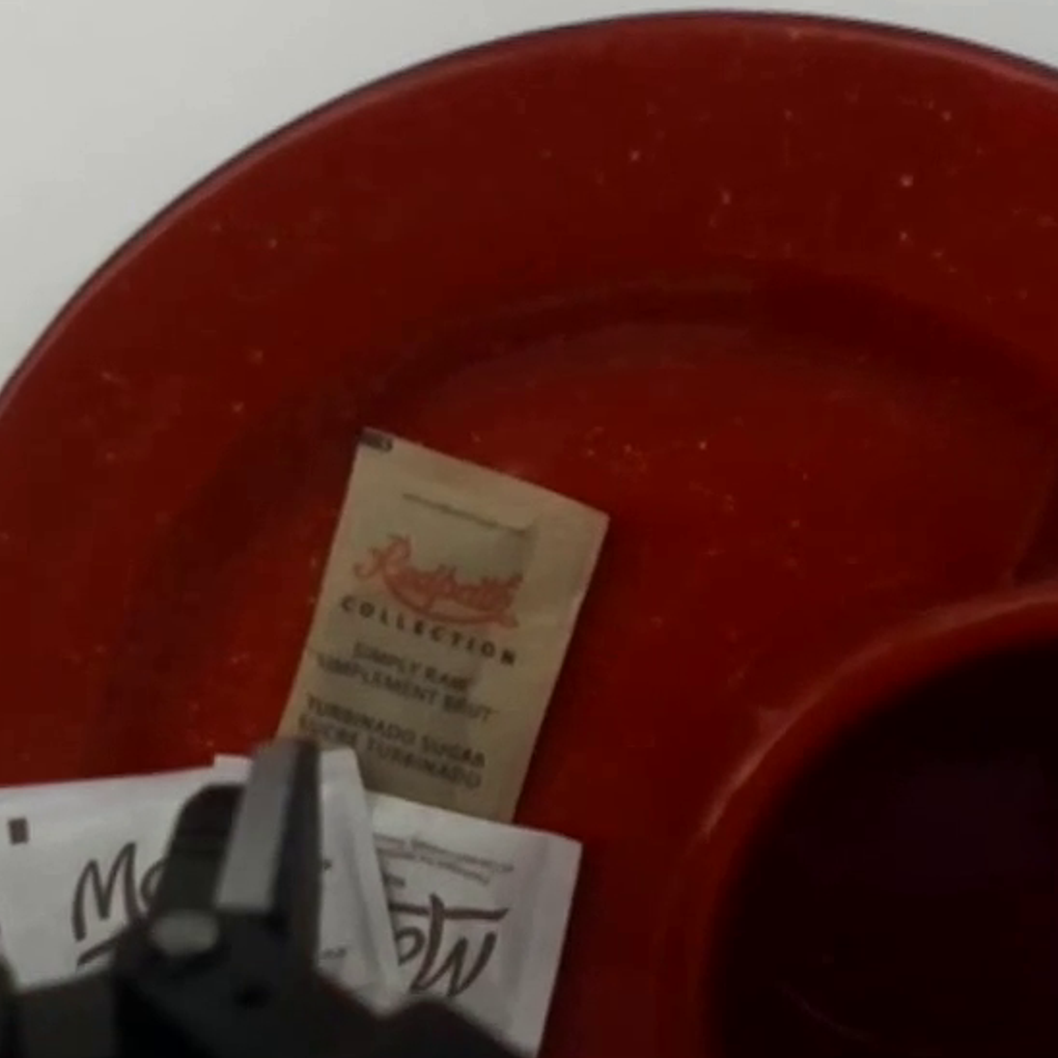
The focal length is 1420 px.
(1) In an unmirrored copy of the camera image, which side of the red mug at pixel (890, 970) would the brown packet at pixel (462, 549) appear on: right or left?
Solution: left
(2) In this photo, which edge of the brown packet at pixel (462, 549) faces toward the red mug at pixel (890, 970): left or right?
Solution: right
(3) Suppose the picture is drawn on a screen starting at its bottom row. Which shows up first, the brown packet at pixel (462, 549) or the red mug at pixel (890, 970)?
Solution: the red mug
